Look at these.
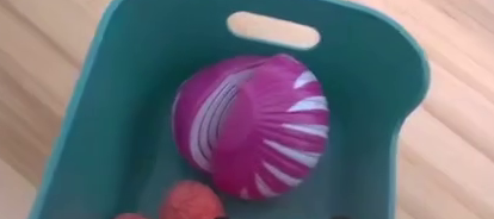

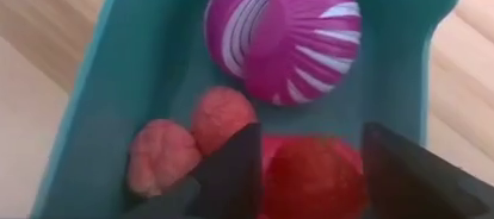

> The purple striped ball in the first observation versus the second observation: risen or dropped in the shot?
Dropped
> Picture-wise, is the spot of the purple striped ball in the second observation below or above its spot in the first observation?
Above
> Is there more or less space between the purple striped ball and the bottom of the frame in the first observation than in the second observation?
Less
